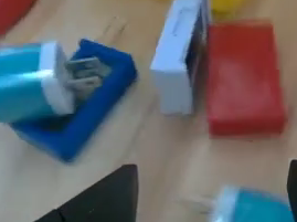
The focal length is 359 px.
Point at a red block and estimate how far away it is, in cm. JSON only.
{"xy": [243, 77], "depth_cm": 17.3}
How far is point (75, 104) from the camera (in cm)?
17.7
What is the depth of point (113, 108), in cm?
19.2
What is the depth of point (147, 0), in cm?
24.1
